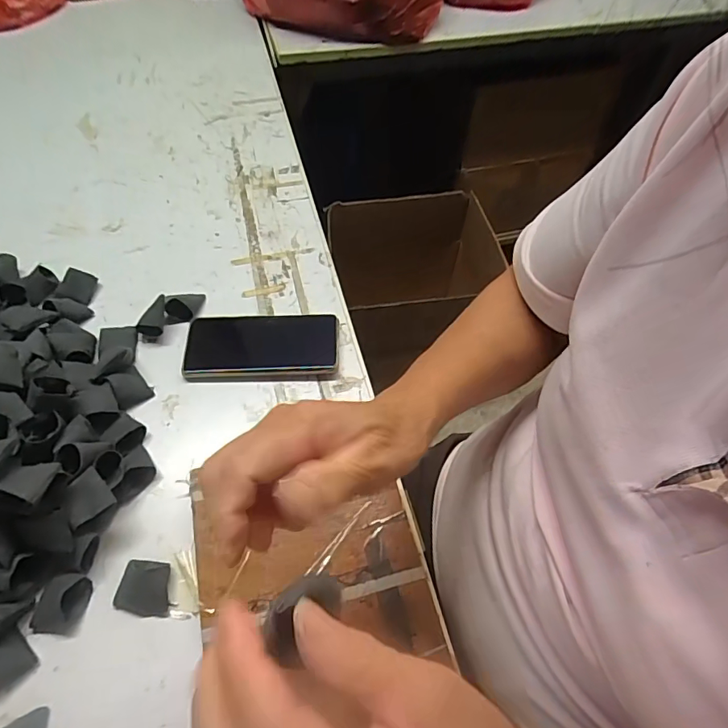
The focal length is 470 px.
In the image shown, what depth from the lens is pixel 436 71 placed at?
97.2cm

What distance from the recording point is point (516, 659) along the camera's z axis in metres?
0.335

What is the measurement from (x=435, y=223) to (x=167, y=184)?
0.712 metres

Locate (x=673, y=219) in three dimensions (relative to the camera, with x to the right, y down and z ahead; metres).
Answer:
(0.146, -0.068, 0.221)

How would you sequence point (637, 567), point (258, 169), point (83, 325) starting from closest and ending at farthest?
point (637, 567), point (83, 325), point (258, 169)

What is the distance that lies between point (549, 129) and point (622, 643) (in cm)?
121.0

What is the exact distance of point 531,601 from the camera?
0.319 m

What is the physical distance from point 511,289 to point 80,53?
2.855 feet

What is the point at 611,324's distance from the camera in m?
0.248

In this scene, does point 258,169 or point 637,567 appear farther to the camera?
point 258,169

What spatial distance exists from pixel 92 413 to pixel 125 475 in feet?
0.251

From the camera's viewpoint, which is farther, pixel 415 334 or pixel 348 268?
pixel 348 268

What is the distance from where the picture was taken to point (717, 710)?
200 millimetres

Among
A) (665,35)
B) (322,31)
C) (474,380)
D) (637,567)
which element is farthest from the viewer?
(665,35)

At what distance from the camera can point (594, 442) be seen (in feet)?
0.838

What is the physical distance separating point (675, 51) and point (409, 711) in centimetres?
145.2

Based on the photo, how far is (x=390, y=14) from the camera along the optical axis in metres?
0.804

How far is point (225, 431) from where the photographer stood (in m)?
0.461

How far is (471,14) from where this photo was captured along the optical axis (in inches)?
36.69

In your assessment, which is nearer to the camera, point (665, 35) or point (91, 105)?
point (91, 105)

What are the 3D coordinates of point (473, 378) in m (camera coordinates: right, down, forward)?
(0.072, 0.010, 0.308)

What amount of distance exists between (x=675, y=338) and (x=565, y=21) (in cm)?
102.4

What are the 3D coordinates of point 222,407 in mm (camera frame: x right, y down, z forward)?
(-143, 44, 476)
